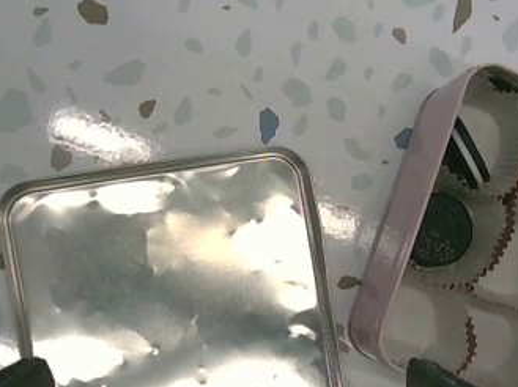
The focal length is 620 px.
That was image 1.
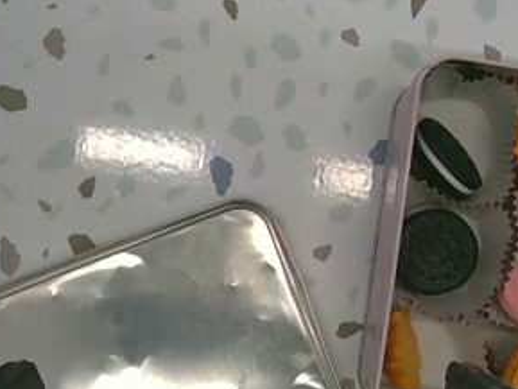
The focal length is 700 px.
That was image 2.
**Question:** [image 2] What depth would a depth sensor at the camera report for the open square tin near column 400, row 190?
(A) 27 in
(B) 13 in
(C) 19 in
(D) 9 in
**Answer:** B

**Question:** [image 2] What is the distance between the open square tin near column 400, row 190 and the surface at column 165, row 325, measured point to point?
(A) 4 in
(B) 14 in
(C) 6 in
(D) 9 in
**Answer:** C

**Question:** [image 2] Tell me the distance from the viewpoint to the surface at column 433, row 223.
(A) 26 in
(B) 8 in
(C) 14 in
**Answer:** C

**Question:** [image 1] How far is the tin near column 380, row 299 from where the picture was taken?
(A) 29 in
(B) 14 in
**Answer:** B

